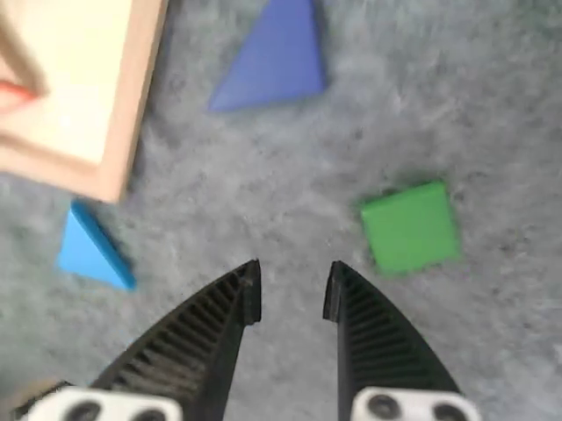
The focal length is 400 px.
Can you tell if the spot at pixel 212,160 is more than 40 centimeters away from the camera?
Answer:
No.
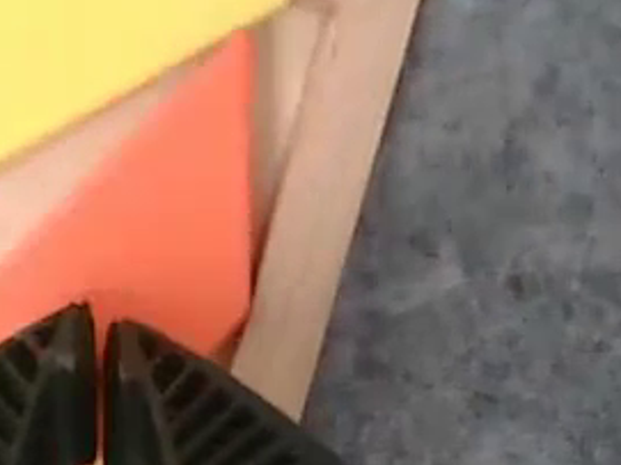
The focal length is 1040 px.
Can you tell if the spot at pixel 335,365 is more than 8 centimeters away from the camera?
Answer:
Yes.
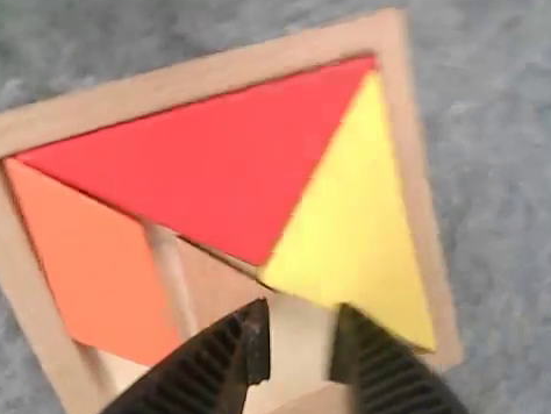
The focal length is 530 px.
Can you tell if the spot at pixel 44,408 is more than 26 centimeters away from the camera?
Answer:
No.
